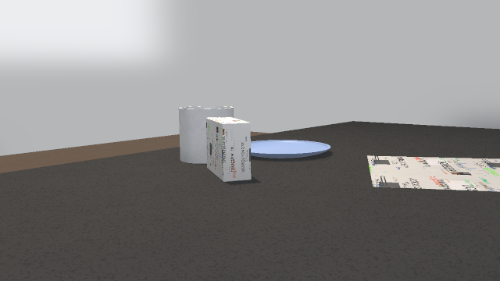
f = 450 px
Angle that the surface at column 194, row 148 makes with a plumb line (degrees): 0
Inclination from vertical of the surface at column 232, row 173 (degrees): 0
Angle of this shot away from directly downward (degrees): 83
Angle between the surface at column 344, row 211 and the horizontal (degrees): 0
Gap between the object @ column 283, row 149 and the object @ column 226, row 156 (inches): 2.3
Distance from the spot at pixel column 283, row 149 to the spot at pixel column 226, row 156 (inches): 9.7
